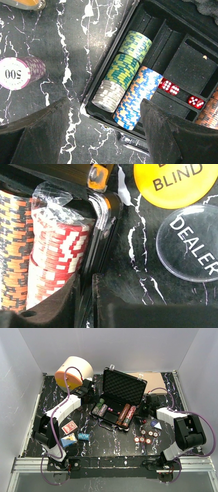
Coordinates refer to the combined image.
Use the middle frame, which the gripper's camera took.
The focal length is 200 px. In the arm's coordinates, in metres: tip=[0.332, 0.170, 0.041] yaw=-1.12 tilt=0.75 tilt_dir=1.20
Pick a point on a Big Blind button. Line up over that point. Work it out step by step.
Big Blind button: pixel (177, 171)
Spot straight below the gripper: (101, 266)
Error right in the picture ~ 0.052 m
Error up in the picture ~ 0.073 m
Picture right, in the arm's axes = (cos(yaw), sin(yaw)) = (cos(-1.12), sin(-1.12)) = (0.436, -0.900)
Picture up, in the arm's axes = (-sin(yaw), cos(yaw)) = (0.900, 0.436)
Move = error right * picture right + error up * picture up = 0.052 * (0.436, -0.900) + 0.073 * (0.900, 0.436) = (0.088, -0.015) m
Goal = tip + move = (0.332, 0.170) + (0.088, -0.015) = (0.420, 0.155) m
Length of the move = sqrt(0.088**2 + (-0.015)**2) = 0.089 m
Lined up before the move (within 0.02 m)? 0.089 >= 0.02, so no
